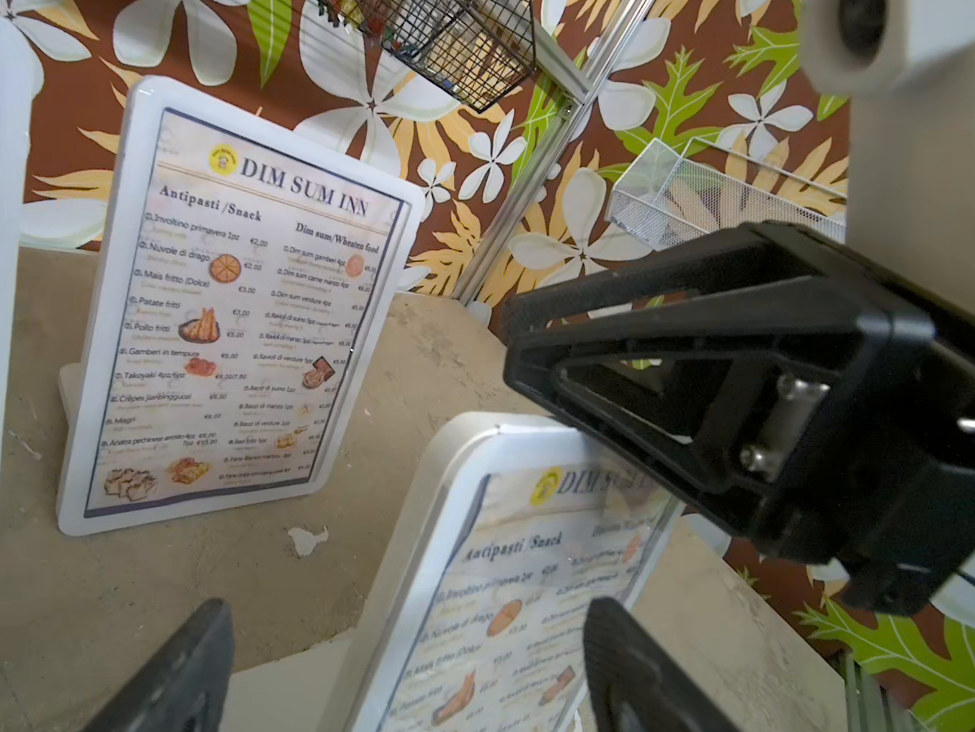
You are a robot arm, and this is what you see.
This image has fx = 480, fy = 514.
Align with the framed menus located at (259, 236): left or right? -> left
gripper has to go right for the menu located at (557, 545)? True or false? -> true
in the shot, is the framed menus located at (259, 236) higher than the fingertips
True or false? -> true
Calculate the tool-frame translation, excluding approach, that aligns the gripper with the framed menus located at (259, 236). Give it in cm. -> left: 8.2 centimeters, then up: 2.4 centimeters
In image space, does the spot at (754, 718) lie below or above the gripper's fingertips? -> below
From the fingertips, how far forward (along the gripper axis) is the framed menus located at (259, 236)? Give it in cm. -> 18.6 centimeters
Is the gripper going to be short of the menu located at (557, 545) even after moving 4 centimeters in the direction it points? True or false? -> true
